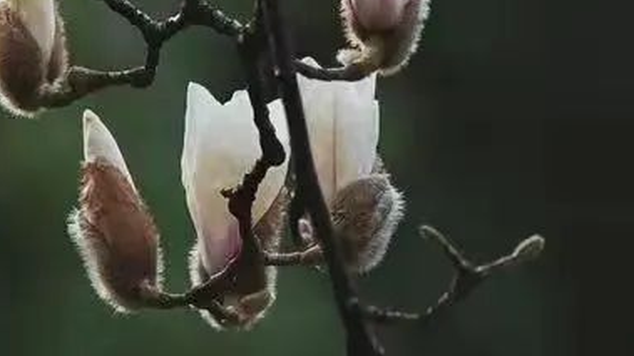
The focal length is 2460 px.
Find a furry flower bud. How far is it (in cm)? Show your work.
Location: (209, 203)
Endpoints: (206, 89), (243, 323)
Span in the image = √((243 − 206)² + (323 − 89)²) = 237 px
Physical span ≈ 7.1 cm
Distance = focal length × physical span ÷ span in the image = 2460 × 7.1 ÷ 237 = 73.7 cm
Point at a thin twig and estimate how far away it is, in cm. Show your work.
Location: (459, 279)
Endpoints: (370, 321), (541, 236)
Span in the image = √((541 − 370)² + (321 − 236)²) = 191 px
Physical span ≈ 5.3 cm
Distance = focal length × physical span ÷ span in the image = 2460 × 5.3 ÷ 191 = 68.3 cm
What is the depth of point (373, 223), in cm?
71.7
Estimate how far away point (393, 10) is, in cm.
71.6
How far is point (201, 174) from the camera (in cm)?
74.3
